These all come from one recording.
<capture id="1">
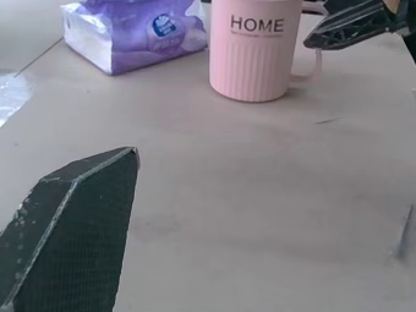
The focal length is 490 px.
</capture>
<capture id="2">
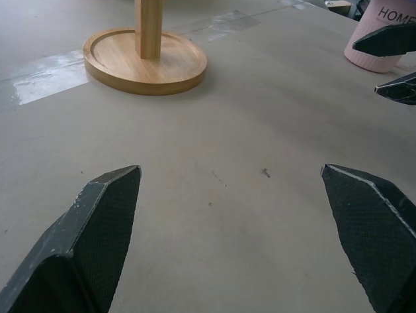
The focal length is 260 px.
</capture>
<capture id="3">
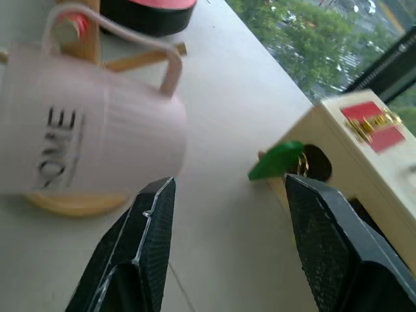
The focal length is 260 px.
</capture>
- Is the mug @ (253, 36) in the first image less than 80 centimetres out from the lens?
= Yes.
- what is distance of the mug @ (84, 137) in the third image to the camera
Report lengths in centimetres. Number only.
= 14.0
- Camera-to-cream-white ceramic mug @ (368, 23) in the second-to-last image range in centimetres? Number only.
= 33.8
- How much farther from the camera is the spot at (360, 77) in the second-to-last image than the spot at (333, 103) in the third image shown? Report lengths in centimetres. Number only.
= 9.5
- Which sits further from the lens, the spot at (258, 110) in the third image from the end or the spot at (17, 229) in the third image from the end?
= spot at (258, 110) in the third image from the end
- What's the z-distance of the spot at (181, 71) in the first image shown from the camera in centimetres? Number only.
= 46.1
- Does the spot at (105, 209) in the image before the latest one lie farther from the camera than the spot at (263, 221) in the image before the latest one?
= No.
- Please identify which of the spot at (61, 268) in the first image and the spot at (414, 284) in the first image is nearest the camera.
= spot at (61, 268) in the first image
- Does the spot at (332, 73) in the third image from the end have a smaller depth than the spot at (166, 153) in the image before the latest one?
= No.
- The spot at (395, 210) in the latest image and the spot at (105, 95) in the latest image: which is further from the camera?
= spot at (395, 210) in the latest image
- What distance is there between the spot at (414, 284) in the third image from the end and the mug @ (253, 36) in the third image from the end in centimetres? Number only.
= 21.5
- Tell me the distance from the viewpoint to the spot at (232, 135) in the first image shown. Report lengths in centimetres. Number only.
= 36.8
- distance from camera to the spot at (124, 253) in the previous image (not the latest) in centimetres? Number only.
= 8.3
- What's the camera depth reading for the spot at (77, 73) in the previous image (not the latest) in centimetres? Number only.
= 23.7
